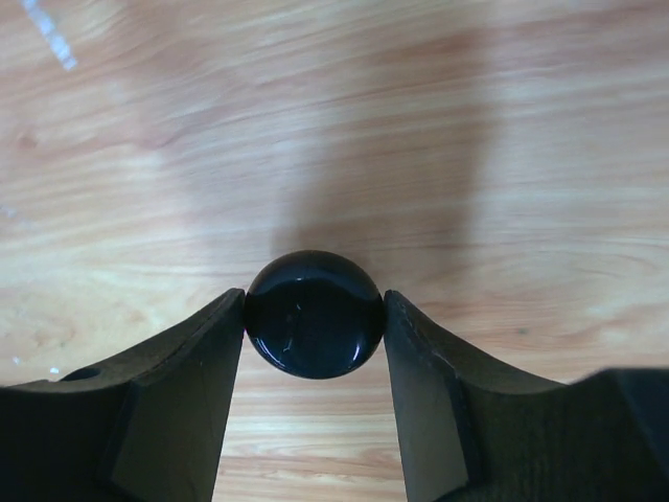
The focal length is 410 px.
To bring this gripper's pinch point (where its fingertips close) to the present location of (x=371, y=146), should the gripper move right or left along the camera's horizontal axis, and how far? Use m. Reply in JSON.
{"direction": "right", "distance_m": 0.020}

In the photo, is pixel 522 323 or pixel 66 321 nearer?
pixel 522 323

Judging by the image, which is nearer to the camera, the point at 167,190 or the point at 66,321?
the point at 167,190

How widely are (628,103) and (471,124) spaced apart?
4.3 centimetres

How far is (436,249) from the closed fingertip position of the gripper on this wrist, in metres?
0.049

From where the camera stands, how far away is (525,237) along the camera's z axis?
0.141 metres

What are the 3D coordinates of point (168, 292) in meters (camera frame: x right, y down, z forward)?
(-0.076, 0.020, 0.189)

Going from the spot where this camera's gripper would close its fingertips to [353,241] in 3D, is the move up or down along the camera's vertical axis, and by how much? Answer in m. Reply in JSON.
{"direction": "up", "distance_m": 0.022}

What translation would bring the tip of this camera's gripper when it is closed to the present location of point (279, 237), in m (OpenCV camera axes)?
(-0.014, -0.024, 0.013)

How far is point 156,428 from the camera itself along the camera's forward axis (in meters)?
0.075

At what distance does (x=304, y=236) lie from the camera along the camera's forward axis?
160mm

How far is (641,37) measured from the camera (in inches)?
4.30

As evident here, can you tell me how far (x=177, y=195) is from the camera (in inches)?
6.45

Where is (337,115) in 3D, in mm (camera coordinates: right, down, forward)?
(2, -44, 136)

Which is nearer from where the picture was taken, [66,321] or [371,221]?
[371,221]

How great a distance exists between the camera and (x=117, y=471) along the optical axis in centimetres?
6.4

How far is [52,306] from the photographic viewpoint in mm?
211

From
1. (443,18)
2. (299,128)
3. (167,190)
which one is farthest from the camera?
(167,190)

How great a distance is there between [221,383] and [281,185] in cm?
7.2

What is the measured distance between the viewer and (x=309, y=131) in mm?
140

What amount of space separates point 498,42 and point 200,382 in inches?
4.88

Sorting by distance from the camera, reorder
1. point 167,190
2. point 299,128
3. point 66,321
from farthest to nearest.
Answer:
point 66,321 → point 167,190 → point 299,128

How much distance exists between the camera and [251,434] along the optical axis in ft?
0.733

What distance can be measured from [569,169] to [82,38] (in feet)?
0.565

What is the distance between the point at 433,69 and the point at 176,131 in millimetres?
94

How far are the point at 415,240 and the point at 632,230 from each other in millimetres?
70

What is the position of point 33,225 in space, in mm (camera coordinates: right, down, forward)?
(-139, -11, 188)
